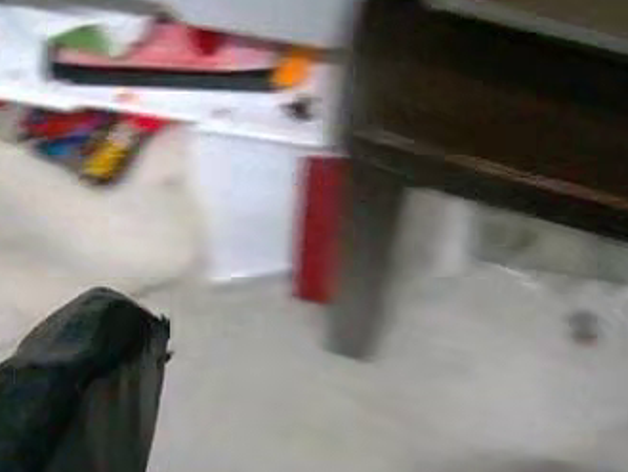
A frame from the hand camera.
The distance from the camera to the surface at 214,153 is 760 mm.
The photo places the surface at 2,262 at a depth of 753 mm.
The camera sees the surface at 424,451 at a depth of 677 mm.
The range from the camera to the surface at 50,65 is 748 mm.
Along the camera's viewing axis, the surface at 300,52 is 739 mm out.
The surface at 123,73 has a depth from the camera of 745 mm.
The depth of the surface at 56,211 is 770 mm.
